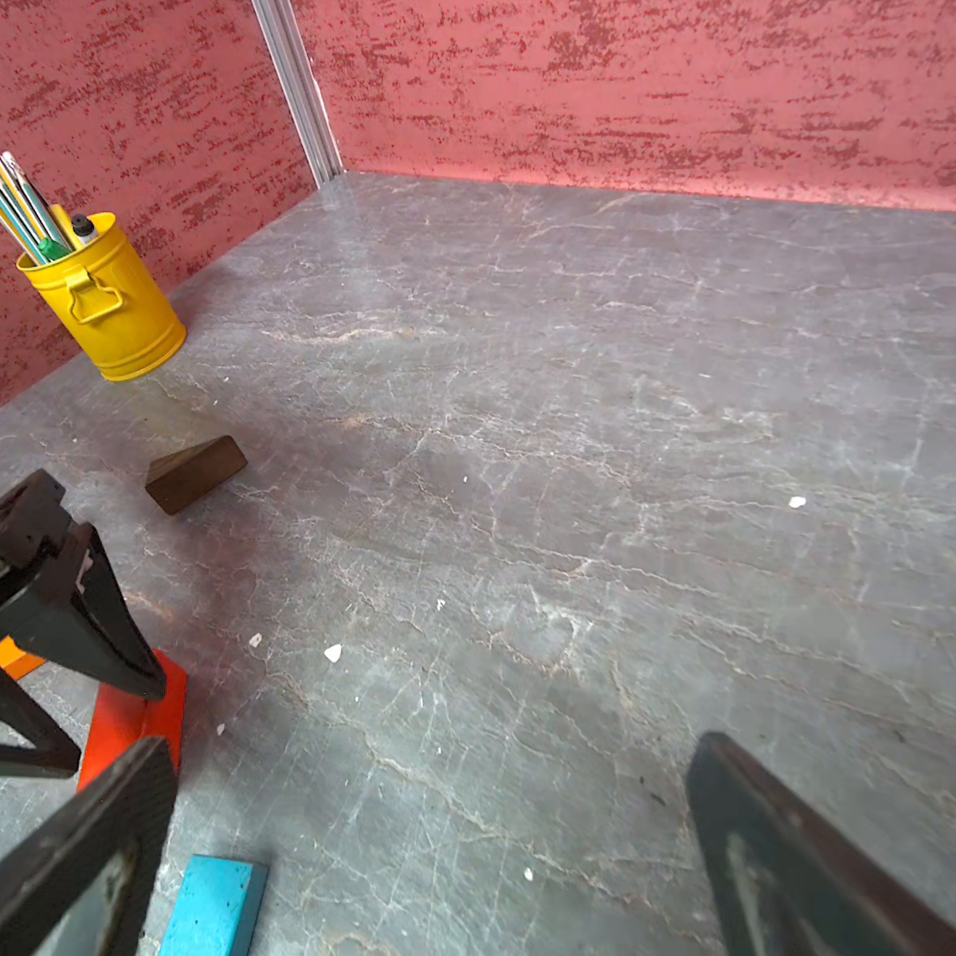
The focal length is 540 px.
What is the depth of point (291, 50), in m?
0.72
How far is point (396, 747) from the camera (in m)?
0.24
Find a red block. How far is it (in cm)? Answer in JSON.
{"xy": [125, 718], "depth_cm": 24.3}
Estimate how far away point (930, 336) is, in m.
0.31
